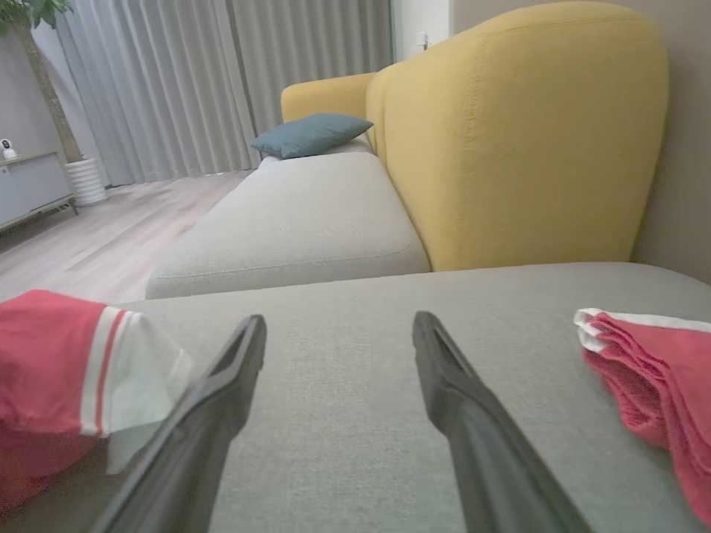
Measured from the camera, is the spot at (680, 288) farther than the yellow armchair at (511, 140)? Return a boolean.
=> false
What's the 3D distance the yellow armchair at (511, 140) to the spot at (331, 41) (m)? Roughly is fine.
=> 3.45 m
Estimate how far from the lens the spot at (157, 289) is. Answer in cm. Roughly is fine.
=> 68 cm
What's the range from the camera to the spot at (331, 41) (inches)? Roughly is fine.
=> 134 in
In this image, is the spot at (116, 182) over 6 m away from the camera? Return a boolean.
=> false
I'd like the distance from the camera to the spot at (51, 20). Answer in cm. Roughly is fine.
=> 287 cm
